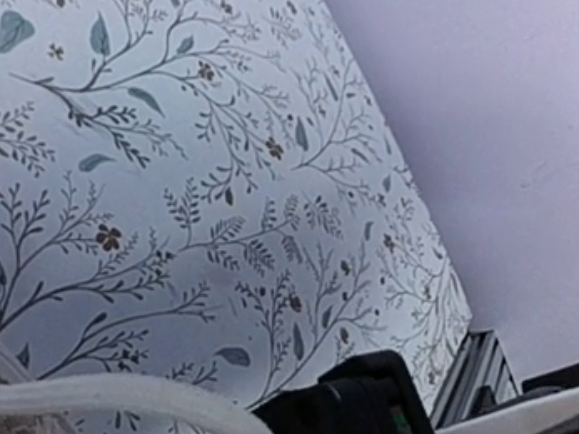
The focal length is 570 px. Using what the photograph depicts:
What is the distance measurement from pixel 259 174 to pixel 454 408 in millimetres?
304

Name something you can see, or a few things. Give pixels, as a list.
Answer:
- lace (0, 389)

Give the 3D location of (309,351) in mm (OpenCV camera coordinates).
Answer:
(13, 85, 355)

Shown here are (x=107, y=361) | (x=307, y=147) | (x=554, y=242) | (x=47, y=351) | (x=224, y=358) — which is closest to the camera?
(x=47, y=351)

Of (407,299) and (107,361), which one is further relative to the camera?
(407,299)

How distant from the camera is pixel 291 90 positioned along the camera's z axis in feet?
1.538

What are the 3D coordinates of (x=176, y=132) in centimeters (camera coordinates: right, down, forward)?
(-6.6, -4.9, 32.6)

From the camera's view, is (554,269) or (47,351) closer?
(47,351)

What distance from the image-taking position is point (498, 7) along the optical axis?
1.930 ft

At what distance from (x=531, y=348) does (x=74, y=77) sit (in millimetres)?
623

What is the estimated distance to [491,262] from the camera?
667 millimetres

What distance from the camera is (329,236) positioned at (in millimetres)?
430

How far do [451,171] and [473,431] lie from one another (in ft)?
1.882

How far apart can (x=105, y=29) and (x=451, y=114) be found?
17.73 inches

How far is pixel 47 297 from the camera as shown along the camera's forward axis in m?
0.218

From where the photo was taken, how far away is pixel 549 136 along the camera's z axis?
1.970ft

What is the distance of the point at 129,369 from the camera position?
0.783 feet

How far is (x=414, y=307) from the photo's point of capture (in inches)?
20.11
